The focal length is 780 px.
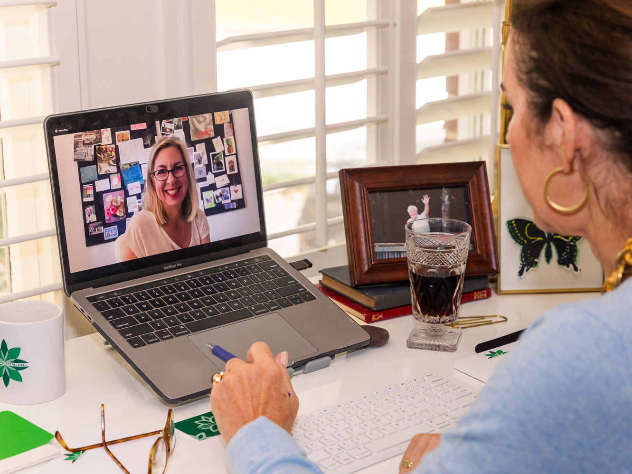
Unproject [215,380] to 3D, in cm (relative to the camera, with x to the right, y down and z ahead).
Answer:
(-11, 16, 88)

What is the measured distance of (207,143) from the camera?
3.74 ft

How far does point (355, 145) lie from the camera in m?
1.60

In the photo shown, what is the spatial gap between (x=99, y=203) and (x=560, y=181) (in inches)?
24.6

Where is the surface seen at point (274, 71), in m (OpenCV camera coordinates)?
(-0.08, -0.30, 1.40)

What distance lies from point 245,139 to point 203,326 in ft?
0.99

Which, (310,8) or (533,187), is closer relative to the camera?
(533,187)

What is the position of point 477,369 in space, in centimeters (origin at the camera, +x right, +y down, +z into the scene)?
(22, 18, 104)

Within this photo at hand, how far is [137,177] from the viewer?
108 centimetres

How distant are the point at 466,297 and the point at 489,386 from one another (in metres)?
0.73

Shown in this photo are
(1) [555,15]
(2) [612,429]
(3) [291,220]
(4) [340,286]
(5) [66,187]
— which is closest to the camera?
(2) [612,429]

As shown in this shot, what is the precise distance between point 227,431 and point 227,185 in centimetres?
45

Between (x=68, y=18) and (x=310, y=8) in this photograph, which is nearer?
(x=68, y=18)

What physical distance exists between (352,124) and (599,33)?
931 millimetres

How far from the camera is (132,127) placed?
107 cm

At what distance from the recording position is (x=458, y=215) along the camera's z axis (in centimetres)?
130

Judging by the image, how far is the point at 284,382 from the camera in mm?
867

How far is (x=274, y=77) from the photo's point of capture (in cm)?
141

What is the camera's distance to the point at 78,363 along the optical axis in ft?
3.54

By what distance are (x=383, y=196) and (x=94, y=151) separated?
48 cm

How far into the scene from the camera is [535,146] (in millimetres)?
701

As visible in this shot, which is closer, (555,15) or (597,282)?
(555,15)

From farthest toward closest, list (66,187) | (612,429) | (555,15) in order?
(66,187), (555,15), (612,429)
